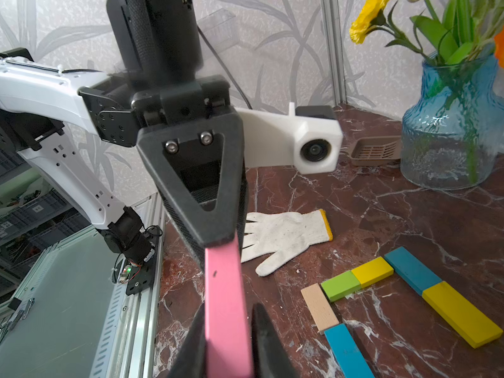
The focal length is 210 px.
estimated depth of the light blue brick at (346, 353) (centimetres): 26.0
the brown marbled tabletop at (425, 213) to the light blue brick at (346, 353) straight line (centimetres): 26.0
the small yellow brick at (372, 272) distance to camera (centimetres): 31.6
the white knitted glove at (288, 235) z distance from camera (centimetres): 42.9
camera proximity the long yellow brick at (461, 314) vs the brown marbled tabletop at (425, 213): long yellow brick
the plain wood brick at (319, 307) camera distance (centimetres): 30.9
